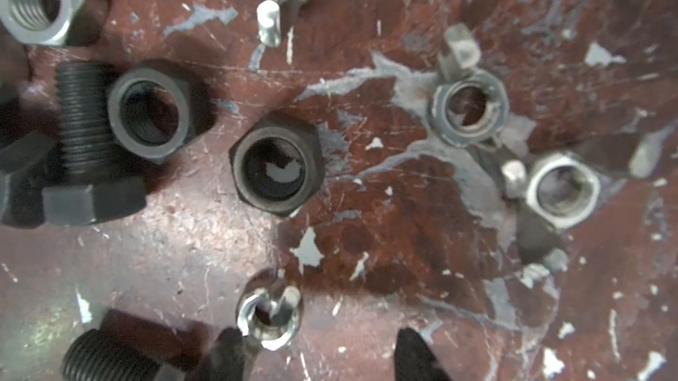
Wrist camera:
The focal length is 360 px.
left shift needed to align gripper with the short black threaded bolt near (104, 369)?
Yes
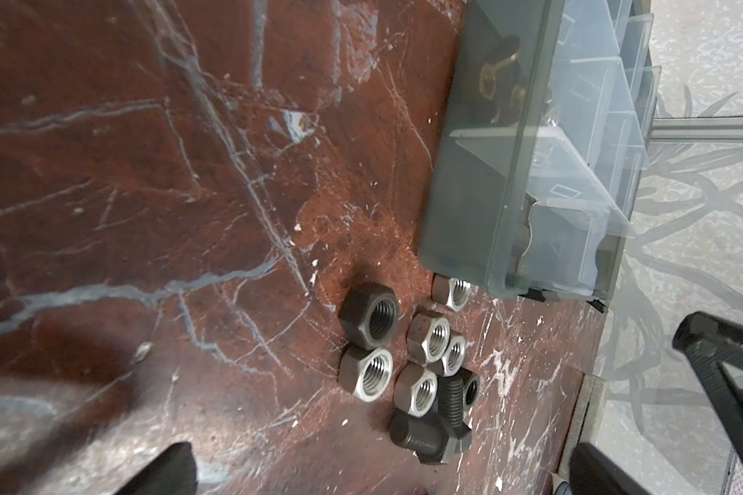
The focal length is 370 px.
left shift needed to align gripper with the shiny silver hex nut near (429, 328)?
No
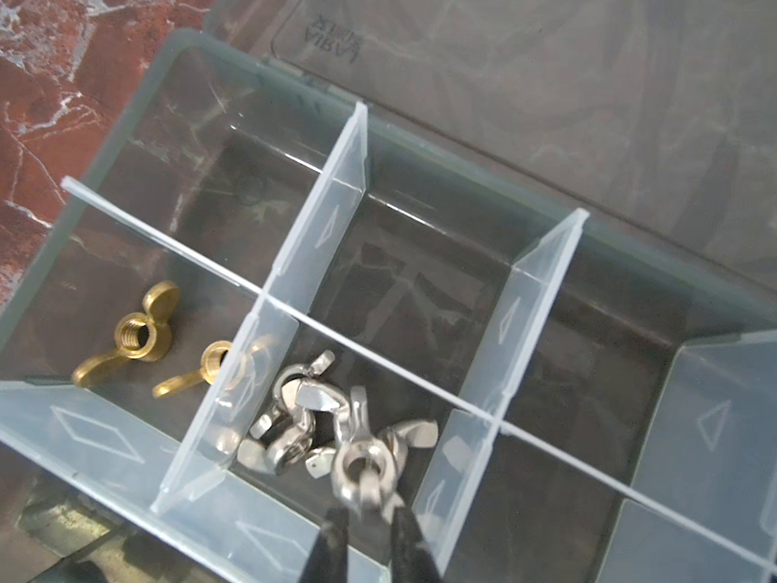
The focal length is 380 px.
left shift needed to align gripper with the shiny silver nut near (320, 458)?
Yes
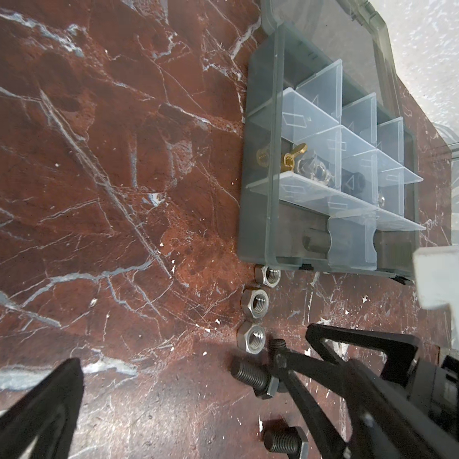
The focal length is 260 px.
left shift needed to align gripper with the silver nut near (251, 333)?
No
